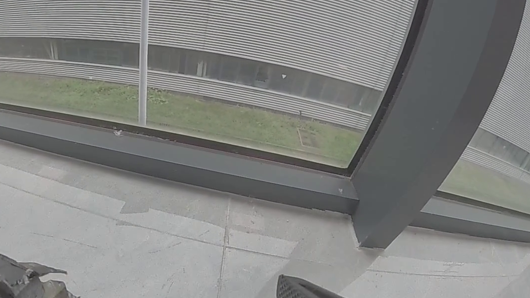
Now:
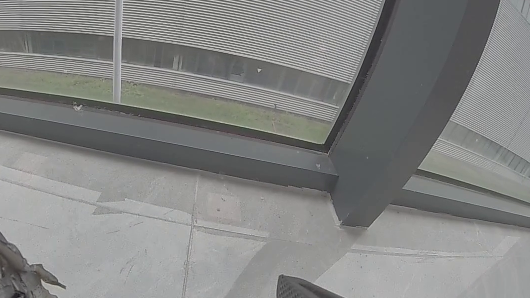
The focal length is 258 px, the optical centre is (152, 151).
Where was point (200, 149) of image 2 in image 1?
[232, 174]
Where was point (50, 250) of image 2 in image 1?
[99, 268]
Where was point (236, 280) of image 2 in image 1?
[262, 296]
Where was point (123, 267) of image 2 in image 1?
[164, 284]
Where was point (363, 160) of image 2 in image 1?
[382, 187]
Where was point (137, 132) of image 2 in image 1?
[174, 157]
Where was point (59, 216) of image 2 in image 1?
[105, 236]
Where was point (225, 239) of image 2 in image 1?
[253, 259]
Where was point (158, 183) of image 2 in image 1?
[193, 205]
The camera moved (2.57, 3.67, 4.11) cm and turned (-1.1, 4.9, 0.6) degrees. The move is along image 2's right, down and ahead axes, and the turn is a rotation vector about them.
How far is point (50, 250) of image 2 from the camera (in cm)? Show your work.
Same point in image 1: (99, 268)
Lens distortion: too large to triangulate
Estimated depth ≈ 31.4 cm
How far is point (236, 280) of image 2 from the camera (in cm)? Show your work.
Same point in image 1: (262, 296)
Lens distortion: too large to triangulate
Estimated depth ≈ 30.2 cm
